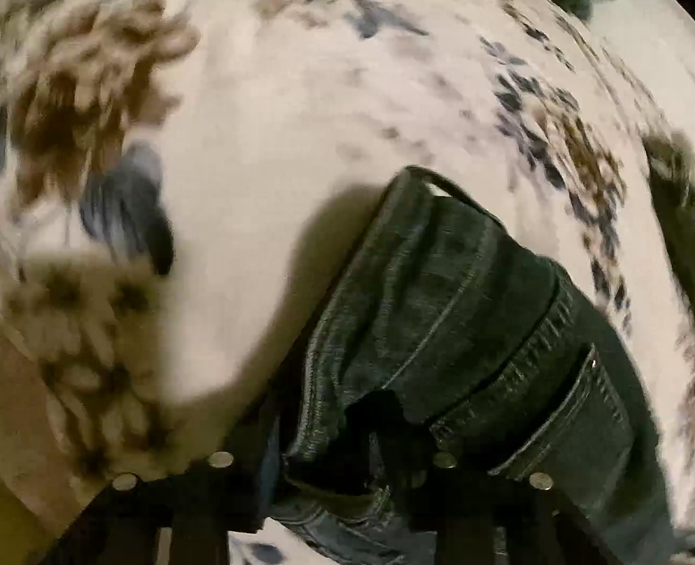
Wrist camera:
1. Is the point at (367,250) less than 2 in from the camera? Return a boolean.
false
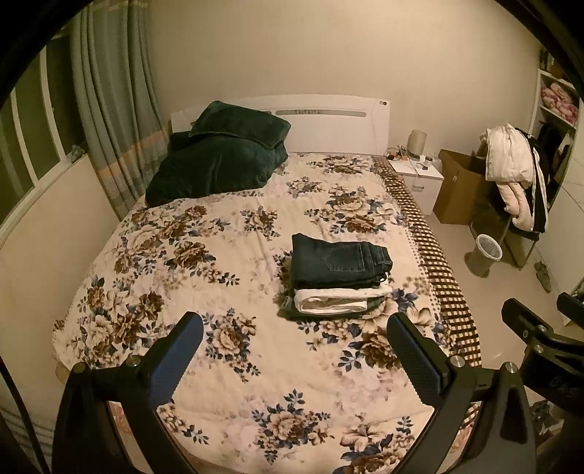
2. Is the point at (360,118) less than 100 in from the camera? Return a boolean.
true
